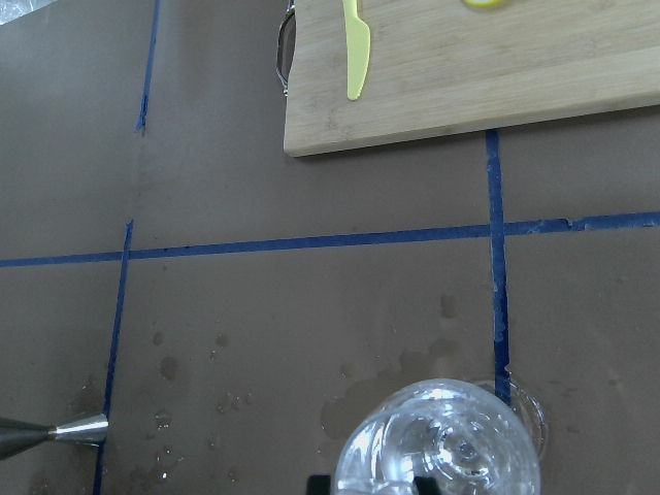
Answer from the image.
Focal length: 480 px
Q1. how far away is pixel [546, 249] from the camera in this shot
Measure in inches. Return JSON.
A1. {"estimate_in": 13.7}

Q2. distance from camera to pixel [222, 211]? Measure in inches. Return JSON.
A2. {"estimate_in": 19.3}

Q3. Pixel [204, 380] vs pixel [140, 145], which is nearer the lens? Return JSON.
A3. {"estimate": "pixel [204, 380]"}

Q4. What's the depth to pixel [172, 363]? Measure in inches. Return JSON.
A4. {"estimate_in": 18.9}

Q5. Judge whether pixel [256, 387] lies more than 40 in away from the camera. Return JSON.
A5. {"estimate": false}

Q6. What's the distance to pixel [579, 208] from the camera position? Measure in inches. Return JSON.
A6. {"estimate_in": 13.6}

